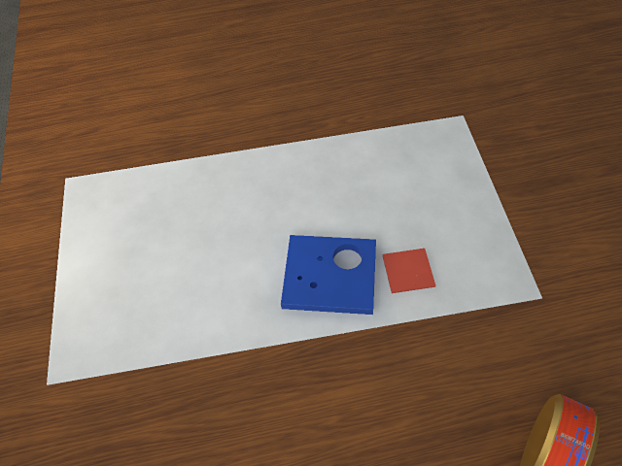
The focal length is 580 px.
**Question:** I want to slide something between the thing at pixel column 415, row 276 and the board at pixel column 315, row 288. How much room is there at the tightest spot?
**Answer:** 0.008 m

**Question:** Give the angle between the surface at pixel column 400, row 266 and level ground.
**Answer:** 0 degrees

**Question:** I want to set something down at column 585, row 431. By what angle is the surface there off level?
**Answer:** 11 degrees

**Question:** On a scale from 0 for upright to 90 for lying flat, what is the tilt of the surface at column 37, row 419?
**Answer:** 90 degrees

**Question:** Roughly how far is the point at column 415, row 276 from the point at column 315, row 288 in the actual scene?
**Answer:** 0.108 m

